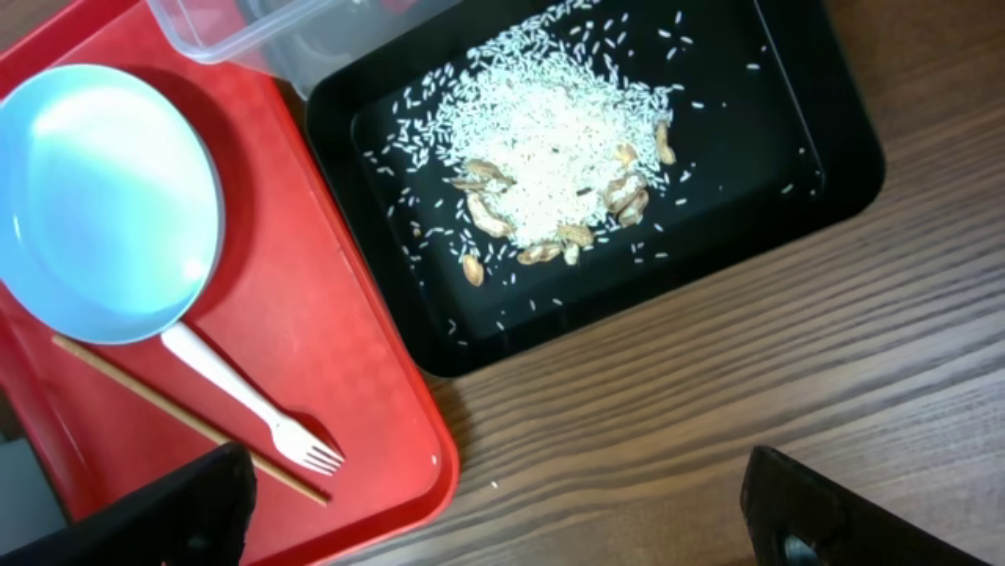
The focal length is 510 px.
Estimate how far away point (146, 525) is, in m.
0.067
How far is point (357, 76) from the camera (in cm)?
28.9
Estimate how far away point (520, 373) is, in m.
0.329
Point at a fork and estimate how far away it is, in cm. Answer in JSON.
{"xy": [299, 445], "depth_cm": 35.3}
